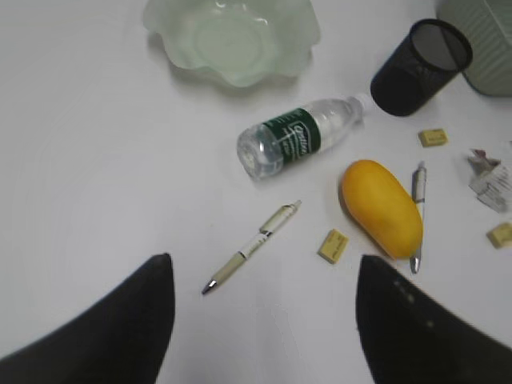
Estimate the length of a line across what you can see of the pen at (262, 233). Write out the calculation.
Actual span ≈ 14.6 cm
Opposite edges: (202, 293), (297, 201)
Span in the image = √((297 − 202)² + (293 − 201)²) = 132 px
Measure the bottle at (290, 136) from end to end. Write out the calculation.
Actual span ≈ 17.7 cm
Opposite edges: (240, 161), (370, 98)
Span in the image = √((370 − 240)² + (161 − 98)²) = 144 px
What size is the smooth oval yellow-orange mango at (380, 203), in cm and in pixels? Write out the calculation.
Actual span ≈ 11.0 cm
Opposite edges: (347, 169), (419, 245)
Span in the image = √((419 − 347)² + (245 − 169)²) = 105 px
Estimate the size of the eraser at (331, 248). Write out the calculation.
Actual span ≈ 3.3 cm
Opposite edges: (326, 259), (340, 233)
Span in the image = √((340 − 326)² + (259 − 233)²) = 30 px
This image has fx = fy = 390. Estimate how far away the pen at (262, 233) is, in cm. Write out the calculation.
Distance = focal length × actual span ÷ span in the image = 390 × 14.6 ÷ 132 = 43.1 cm
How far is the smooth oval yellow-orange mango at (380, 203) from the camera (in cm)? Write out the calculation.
Distance = focal length × actual span ÷ span in the image = 390 × 11.0 ÷ 105 = 40.9 cm
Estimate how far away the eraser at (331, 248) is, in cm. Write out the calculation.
Distance = focal length × actual span ÷ span in the image = 390 × 3.3 ÷ 30 = 42.9 cm
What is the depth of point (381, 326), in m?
0.099
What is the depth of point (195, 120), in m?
0.468
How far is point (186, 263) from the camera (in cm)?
40.2
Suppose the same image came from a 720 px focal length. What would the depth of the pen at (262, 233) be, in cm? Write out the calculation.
Distance = focal length × actual span ÷ span in the image = 720 × 14.6 ÷ 132 = 79.6 cm
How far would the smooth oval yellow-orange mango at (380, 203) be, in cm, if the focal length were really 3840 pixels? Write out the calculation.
Distance = focal length × actual span ÷ span in the image = 3840 × 11.0 ÷ 105 = 402.3 cm
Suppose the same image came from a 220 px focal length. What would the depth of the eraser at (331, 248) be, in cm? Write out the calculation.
Distance = focal length × actual span ÷ span in the image = 220 × 3.3 ÷ 30 = 24.2 cm
